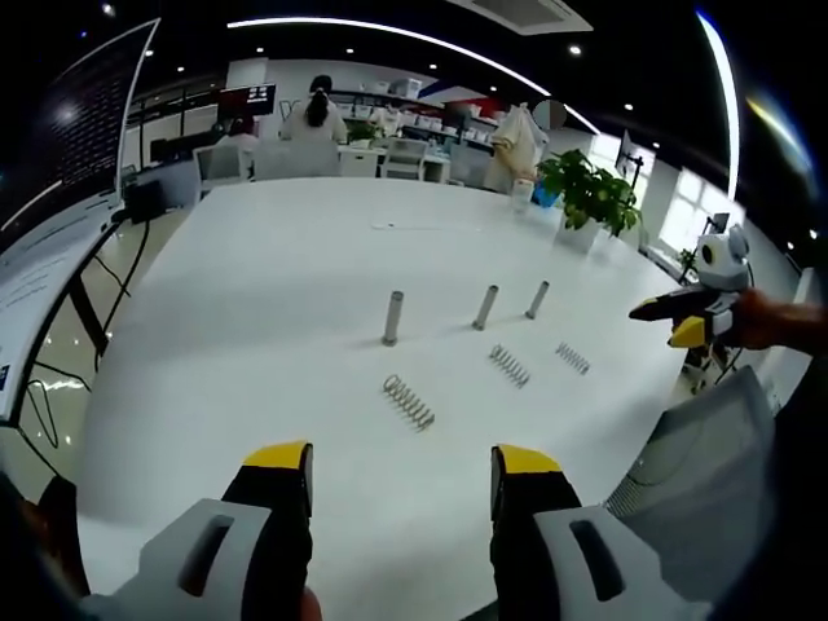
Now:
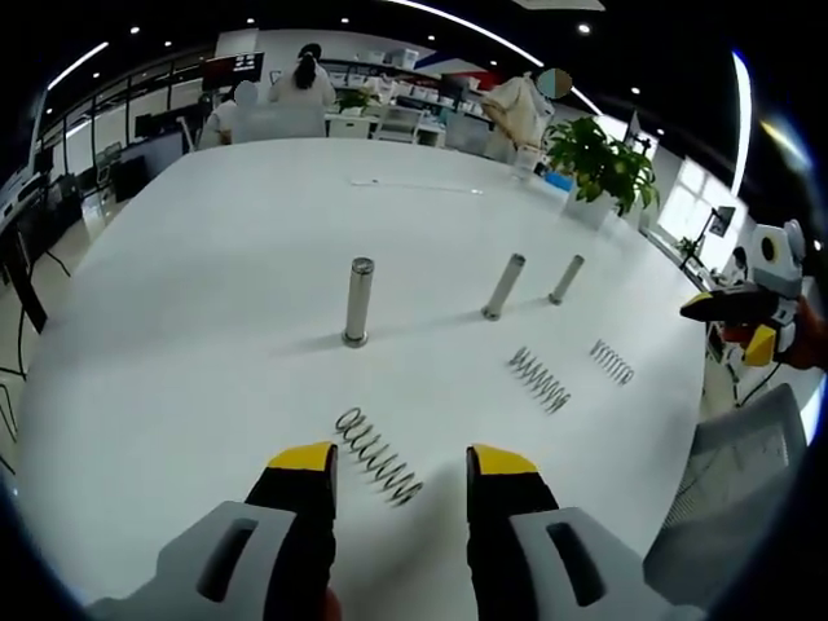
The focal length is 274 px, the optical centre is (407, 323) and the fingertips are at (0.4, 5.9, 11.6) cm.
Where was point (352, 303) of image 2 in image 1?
[390, 318]
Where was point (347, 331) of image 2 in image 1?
[385, 336]
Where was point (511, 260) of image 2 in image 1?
[489, 289]
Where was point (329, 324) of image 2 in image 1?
[366, 332]
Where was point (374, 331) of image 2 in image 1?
[401, 337]
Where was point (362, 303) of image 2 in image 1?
[396, 318]
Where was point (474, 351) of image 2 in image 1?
[466, 349]
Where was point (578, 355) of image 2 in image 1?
[545, 353]
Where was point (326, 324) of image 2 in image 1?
[364, 332]
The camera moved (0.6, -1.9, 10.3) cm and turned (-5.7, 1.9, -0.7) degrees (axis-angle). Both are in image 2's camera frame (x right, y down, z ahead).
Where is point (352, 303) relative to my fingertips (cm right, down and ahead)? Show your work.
Same point in image 1: (390, 318)
Lens distortion: small
Corrected for the turn = (390, 318) rotated by (5.7, -1.9, 0.7) degrees = (381, 290)
Disparity in x = 381 - 352 = 29 px
Pixels from centre = 381 - 407 = -26 px
Depth = (focal length * move right - pixels from centre * move ahead) / disparity = (274 * 0.6 - (-26) * 10.3) / 29 = (164.4 - (-267.8)) / 29 = 432.2 / 29 = 14.9 cm
Right of the camera = (x - centre x) * depth / focal length = (352 - 407) * 14.9 / 274 = -3.0 cm
Down from the camera = (y - centre y) * depth / focal length = (303 - 323) * 14.9 / 274 = -1.1 cm
Offset = (right, down, depth) - fingertips = (-3.0, -1.1, 14.9) - (0.4, 5.9, 11.6) = (-3.4, -7.0, 3.3) cm
If I closed now, would that point be between the fingertips? no
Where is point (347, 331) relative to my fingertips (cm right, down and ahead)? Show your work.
Same point in image 1: (385, 336)
Lens distortion: small
Corrected for the turn = (385, 336) rotated by (5.7, -1.9, 0.7) degrees = (376, 308)
Disparity in x = 376 - 347 = 29 px
Pixels from centre = 376 - 407 = -31 px
Depth = (focal length * move right - pixels from centre * move ahead) / disparity = (274 * 0.6 - (-31) * 10.3) / 29 = (164.4 - (-319.3)) / 29 = 483.7 / 29 = 16.7 cm
Right of the camera = (x - centre x) * depth / focal length = (347 - 407) * 16.7 / 274 = -3.7 cm
Down from the camera = (y - centre y) * depth / focal length = (331 - 323) * 16.7 / 274 = 0.5 cm
Offset = (right, down, depth) - fingertips = (-3.7, 0.5, 16.7) - (0.4, 5.9, 11.6) = (-4.1, -5.4, 5.1) cm
If I closed now, would that point be between the fingertips? no
